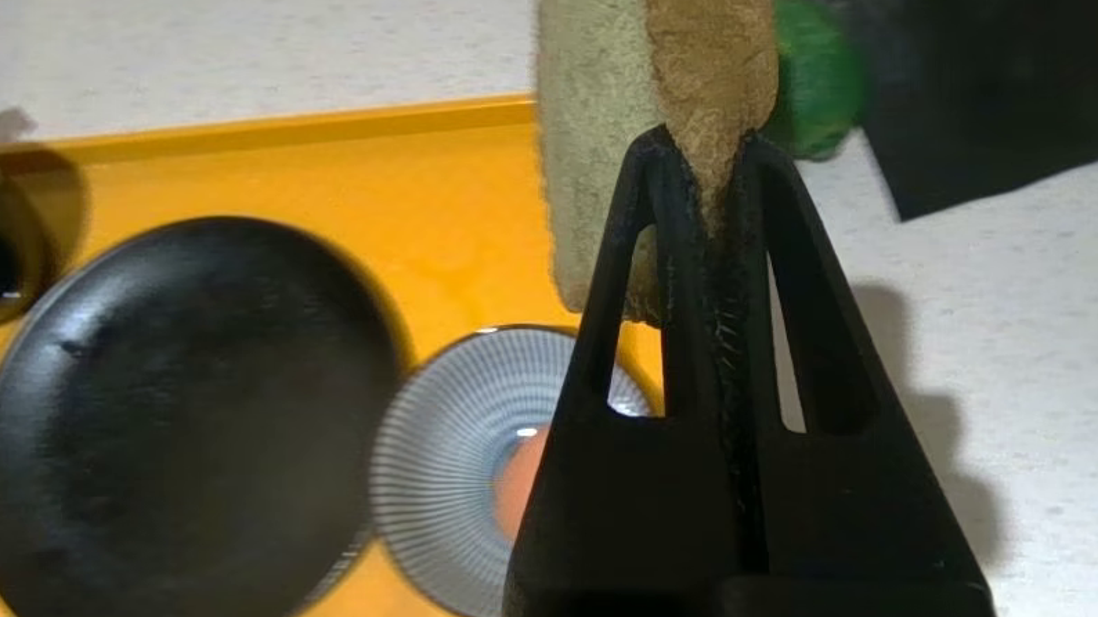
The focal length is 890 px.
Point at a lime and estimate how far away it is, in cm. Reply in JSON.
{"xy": [826, 76], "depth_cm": 43.3}
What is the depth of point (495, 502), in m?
0.386
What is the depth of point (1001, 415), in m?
0.419
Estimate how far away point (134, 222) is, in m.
0.474
